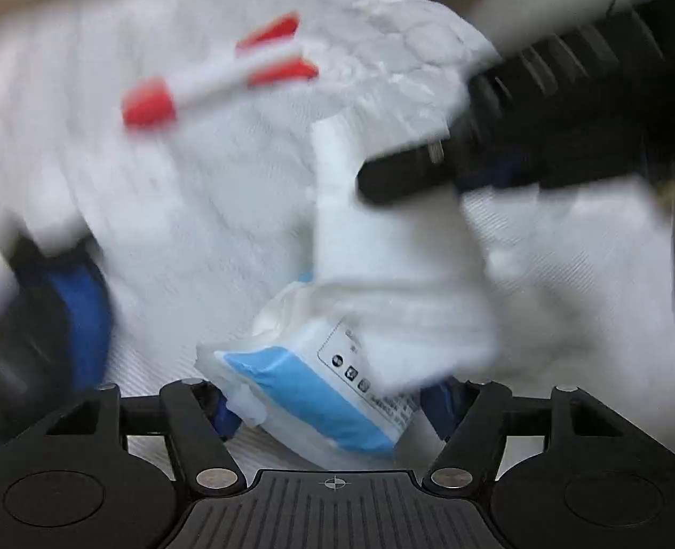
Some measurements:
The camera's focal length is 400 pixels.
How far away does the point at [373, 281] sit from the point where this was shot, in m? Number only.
0.132
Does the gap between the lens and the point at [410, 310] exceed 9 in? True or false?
false
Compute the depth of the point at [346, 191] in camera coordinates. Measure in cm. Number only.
14.9
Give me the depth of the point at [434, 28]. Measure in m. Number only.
0.407
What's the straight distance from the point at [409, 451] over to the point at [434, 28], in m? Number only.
0.453
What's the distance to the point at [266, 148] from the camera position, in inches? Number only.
10.5
